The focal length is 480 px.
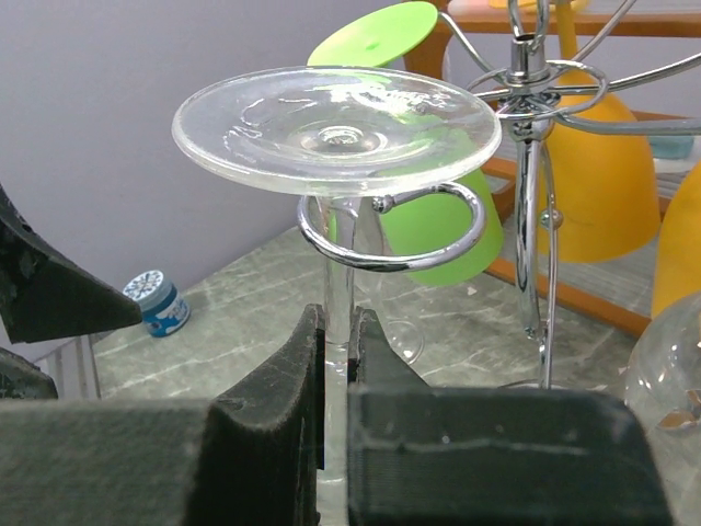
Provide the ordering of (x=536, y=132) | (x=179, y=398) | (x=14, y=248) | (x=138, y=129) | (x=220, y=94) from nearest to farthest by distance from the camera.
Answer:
(x=220, y=94) < (x=536, y=132) < (x=14, y=248) < (x=179, y=398) < (x=138, y=129)

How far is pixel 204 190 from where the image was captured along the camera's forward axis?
2.297ft

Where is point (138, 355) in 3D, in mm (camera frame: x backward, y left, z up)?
(-643, 283, -124)

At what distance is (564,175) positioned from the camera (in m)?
0.276

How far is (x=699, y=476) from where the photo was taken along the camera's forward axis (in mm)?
170

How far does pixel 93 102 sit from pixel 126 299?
1.382 ft

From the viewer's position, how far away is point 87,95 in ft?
1.904

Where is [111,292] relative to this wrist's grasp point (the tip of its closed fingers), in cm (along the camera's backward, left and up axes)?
(-12.4, 13.5, 0.1)

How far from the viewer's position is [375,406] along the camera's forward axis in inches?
1.33

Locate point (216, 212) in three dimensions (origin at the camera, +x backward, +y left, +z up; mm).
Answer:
(-723, 202, 77)

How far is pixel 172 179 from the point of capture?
2.202 feet

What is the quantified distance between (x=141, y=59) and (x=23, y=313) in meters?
0.429

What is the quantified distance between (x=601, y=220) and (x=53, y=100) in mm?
600

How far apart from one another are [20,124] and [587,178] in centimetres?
60.8

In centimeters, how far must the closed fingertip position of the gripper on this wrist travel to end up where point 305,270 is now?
53.3

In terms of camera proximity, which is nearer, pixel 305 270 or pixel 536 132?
pixel 536 132

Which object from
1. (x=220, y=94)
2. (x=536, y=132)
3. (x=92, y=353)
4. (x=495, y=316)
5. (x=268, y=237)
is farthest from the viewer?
(x=268, y=237)

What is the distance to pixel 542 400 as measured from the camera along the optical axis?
3.3cm

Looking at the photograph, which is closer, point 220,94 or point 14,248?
point 220,94

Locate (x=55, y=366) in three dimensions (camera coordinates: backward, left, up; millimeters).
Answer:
(-673, 412, -145)

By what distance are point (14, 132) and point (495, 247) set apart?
56.1 cm

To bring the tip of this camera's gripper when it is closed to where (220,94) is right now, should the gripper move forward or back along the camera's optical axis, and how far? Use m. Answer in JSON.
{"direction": "back", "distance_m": 0.026}

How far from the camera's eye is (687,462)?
0.562 feet

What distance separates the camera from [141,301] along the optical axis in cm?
62.0

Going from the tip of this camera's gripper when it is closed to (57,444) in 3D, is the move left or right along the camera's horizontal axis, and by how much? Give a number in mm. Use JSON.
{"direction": "left", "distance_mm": 19}

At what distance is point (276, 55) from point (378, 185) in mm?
649

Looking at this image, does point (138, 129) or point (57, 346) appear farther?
point (57, 346)
